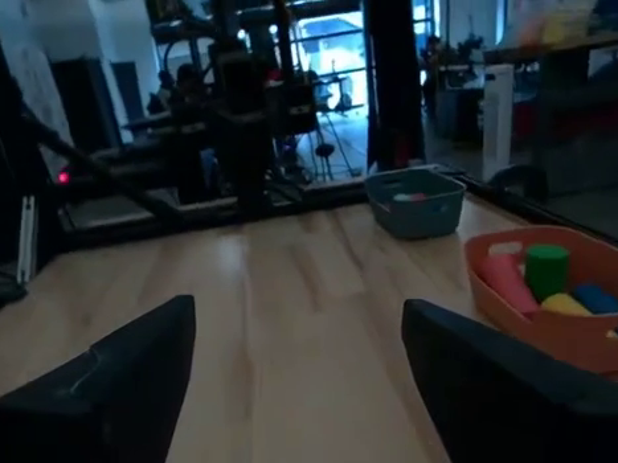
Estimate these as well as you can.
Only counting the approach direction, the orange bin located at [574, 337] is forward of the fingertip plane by 15.3 cm.
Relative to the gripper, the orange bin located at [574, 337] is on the right.
